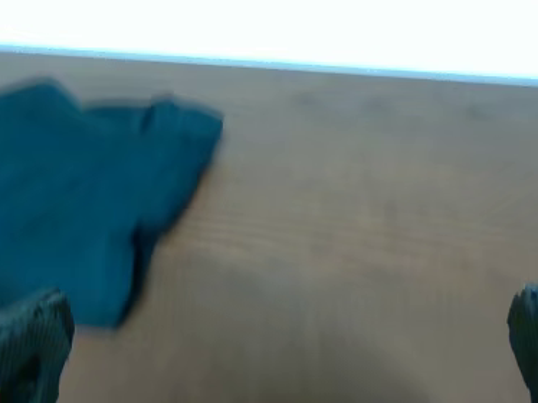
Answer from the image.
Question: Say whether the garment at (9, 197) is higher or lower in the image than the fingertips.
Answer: Higher.

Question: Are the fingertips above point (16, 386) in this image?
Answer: Yes.

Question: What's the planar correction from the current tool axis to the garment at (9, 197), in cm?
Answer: Left: 18.9 cm; down: 9.5 cm.

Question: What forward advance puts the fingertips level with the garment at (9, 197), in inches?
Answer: About 7.5 in.

